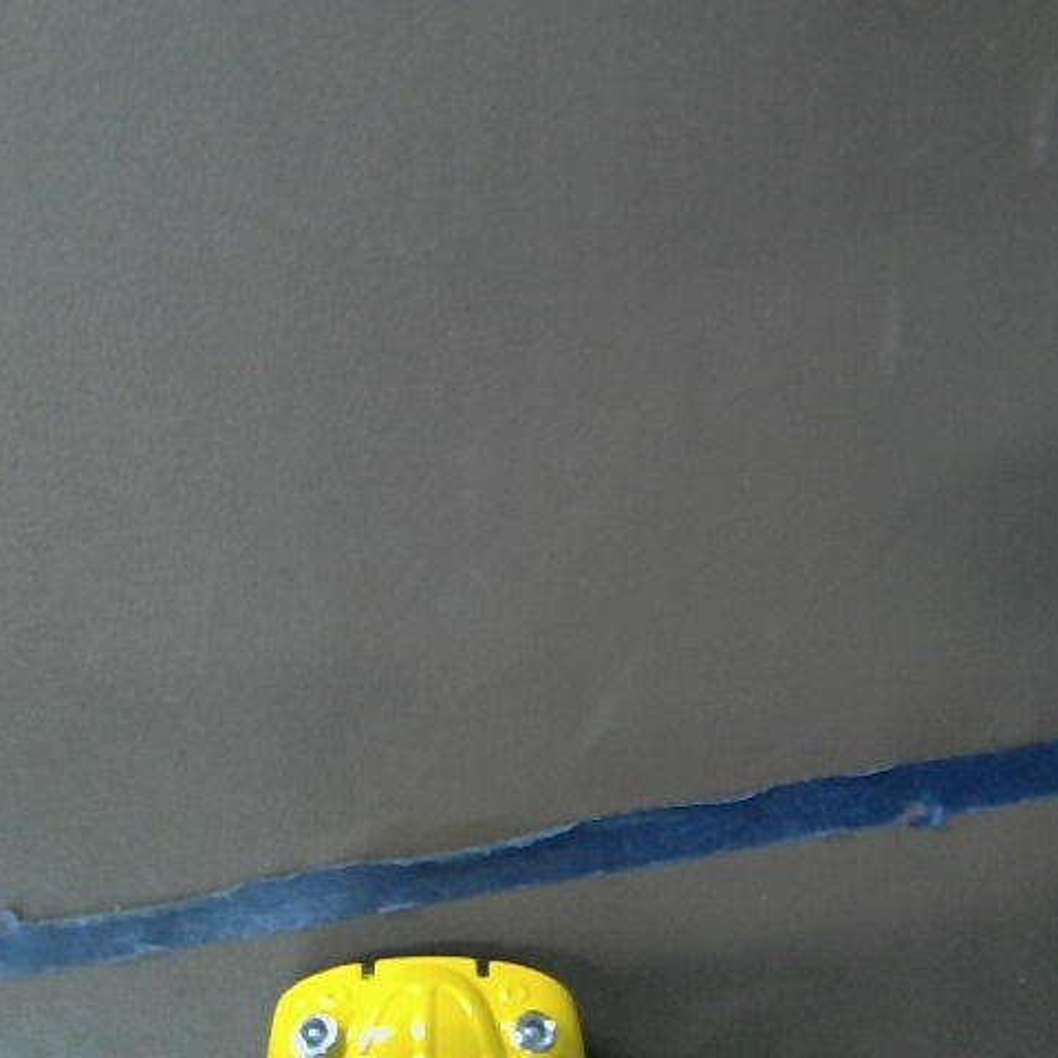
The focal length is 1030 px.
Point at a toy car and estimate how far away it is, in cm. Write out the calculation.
Pixel: (411, 1003)
Opposite edges: (276, 1007), (574, 1007)
Apparent span = 574 − 276 = 298 px
True span ≈ 4.4 cm
Depth = focal length × true span / apparent span = 1030 × 4.4 / 298 = 15.2 cm
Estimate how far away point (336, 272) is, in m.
0.141
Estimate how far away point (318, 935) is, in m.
0.162
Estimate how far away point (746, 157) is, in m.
0.138
